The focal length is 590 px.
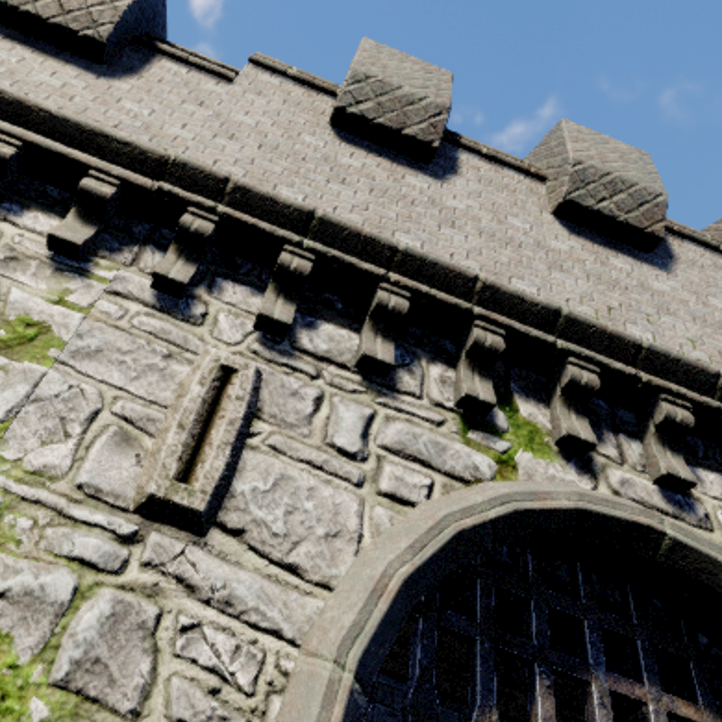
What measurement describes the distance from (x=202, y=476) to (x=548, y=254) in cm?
484

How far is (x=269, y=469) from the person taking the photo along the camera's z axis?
451 centimetres

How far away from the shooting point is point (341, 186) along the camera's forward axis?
6413mm

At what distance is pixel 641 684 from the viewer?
545cm

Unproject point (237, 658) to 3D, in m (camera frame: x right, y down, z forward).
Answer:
(-0.77, 1.80, 3.65)

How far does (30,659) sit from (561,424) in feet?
15.4

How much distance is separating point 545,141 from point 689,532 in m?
5.68

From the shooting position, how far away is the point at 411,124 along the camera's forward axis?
7212 mm

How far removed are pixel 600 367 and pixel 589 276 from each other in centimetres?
133

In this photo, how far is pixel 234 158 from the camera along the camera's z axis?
19.7 feet

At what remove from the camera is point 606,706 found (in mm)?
5171

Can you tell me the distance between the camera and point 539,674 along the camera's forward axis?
5096mm

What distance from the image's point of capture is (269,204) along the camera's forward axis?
574 centimetres

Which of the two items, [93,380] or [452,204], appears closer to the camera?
[93,380]

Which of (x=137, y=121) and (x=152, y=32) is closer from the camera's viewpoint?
(x=137, y=121)

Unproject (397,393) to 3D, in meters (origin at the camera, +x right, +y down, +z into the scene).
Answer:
(0.30, 0.28, 5.52)

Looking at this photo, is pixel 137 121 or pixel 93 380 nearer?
pixel 93 380

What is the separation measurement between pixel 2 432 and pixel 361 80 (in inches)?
227

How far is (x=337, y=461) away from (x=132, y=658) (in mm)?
2033

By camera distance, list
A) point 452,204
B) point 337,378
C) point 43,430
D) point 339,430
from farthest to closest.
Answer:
point 452,204
point 337,378
point 339,430
point 43,430

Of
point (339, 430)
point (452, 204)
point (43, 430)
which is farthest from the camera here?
point (452, 204)

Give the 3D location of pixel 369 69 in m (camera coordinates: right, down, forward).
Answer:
(0.08, -3.69, 7.34)

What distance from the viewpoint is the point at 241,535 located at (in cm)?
411
